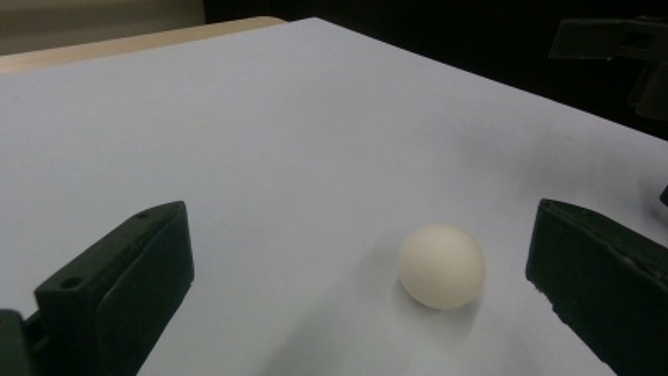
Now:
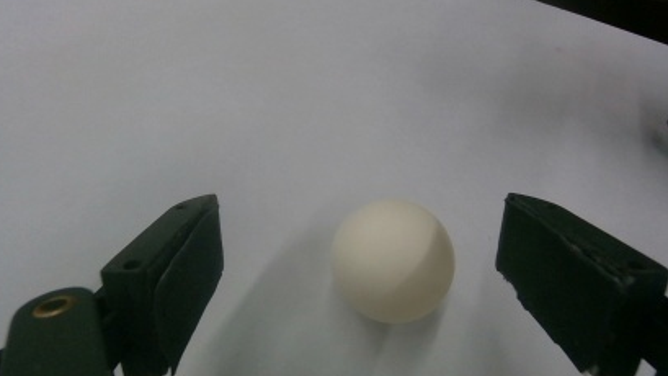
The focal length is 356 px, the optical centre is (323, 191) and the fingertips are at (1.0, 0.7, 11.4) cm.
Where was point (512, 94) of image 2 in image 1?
[530, 168]
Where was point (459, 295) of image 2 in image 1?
[488, 301]
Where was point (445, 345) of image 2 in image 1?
[477, 333]
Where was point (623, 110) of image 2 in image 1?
[625, 188]
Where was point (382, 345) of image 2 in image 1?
[430, 325]
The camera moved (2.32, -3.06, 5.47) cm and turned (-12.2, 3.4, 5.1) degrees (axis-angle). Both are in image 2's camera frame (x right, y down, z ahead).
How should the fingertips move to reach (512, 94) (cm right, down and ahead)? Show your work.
In image 1: (530, 168)
Lens distortion: small
Corrected for the turn = (530, 168) rotated by (12.2, -3.4, -5.1) degrees = (504, 74)
Parallax in y = 74 − 94 = -20 px
Pixels from centre = 74 − 191 = -117 px
Depth = (focal length × move down − pixels from centre × move ahead) / parallax = (356 × (-3.06) − (-117) × 5.47) / (-20) = (-1089.36 − (-639.99)) / (-20) = -449.37 / (-20) = 22.5 cm
Right of the camera = (x − centre x) × depth / focal length = (512 − 323) × 22.5 / 356 = 11.9 cm
Down from the camera = (y − centre y) × depth / focal length = (94 − 191) × 22.5 / 356 = -6.1 cm
From the fingertips = (right, down, depth) − fingertips = (11.9, -6.1, 22.5) − (1.0, 0.7, 11.4) = (10.9, -6.8, 11.1) cm
If I closed now, would that point be between the fingertips? no
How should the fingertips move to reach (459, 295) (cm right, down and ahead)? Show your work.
In image 1: (488, 301)
Lens distortion: small
Corrected for the turn = (488, 301) rotated by (12.2, -3.4, -5.1) degrees = (463, 207)
Parallax in y = 207 − 295 = -88 px
Pixels from centre = 207 − 191 = 16 px
Depth = (focal length × move down − pixels from centre × move ahead) / parallax = (356 × (-3.06) − 16 × 5.47) / (-88) = (-1089.36 − 87.52) / (-88) = -1176.88 / (-88) = 13.4 cm
Right of the camera = (x − centre x) × depth / focal length = (459 − 323) × 13.4 / 356 = 5.1 cm
Down from the camera = (y − centre y) × depth / focal length = (295 − 191) × 13.4 / 356 = 3.9 cm
From the fingertips = (right, down, depth) − fingertips = (5.1, 3.9, 13.4) − (1.0, 0.7, 11.4) = (4.1, 3.2, 2.0) cm
If I closed now, would that point be between the fingertips? no
